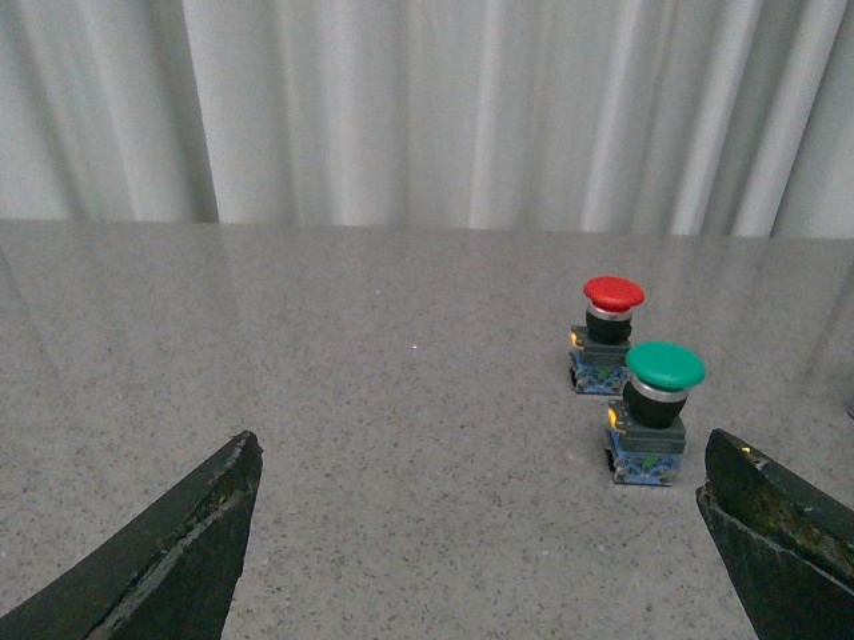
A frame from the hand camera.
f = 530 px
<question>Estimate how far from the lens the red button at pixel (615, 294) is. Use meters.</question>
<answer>0.335</answer>
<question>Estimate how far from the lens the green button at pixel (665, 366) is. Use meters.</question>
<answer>0.265</answer>
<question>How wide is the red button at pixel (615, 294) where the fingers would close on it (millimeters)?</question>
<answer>36</answer>
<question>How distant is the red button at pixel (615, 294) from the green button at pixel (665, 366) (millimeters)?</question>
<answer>82</answer>
